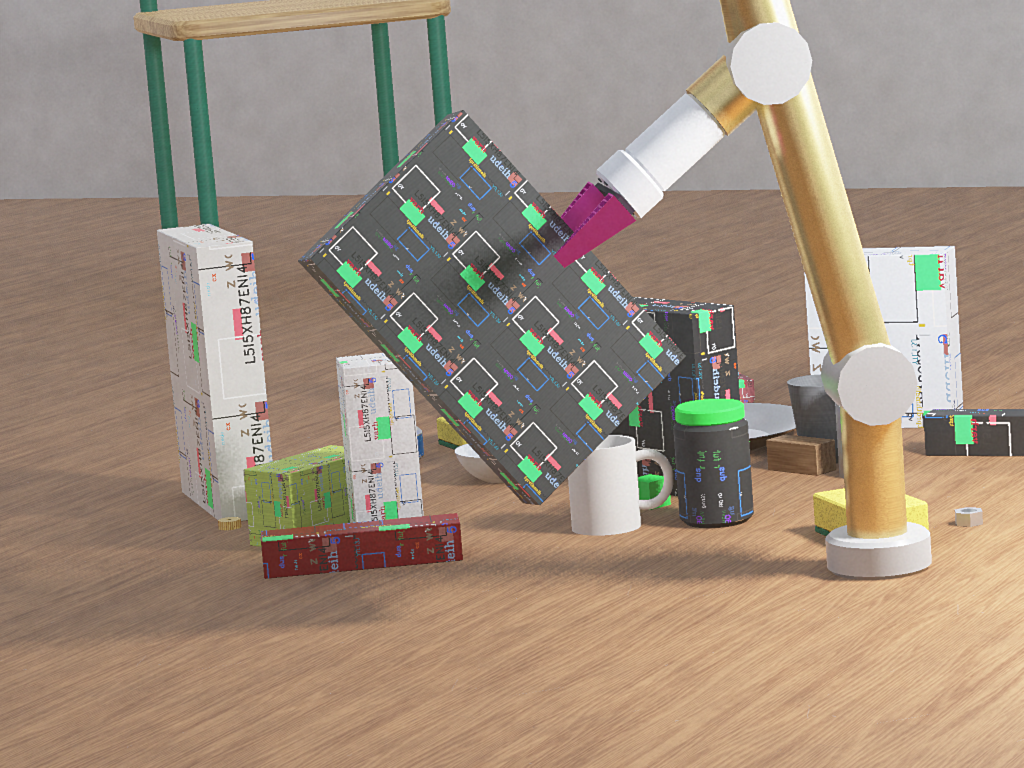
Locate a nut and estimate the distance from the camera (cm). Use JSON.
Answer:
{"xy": [968, 517], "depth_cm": 309.3}

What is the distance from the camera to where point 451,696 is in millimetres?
2633

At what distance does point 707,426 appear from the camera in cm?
315.7

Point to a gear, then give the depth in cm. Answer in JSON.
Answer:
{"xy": [229, 523], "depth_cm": 334.1}

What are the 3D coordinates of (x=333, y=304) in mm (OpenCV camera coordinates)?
(-278, -124, 4912)

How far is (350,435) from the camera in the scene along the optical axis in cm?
317.1

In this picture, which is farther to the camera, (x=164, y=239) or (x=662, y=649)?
(x=164, y=239)

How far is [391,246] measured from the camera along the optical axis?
2824mm

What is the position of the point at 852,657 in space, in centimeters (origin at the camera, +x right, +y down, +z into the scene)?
(28.7, 23.0, 265.7)

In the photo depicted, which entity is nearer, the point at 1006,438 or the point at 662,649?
the point at 662,649

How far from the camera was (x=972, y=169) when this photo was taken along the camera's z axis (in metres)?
5.746

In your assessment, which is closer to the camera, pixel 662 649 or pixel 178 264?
pixel 662 649

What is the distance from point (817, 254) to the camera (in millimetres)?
2878

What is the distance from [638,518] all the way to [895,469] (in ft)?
1.207

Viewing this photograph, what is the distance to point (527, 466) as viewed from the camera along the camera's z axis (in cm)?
286.1

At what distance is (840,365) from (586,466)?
374 millimetres

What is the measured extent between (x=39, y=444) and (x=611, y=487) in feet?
3.333

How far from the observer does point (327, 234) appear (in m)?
2.843

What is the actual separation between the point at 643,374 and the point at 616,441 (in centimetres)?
34.3
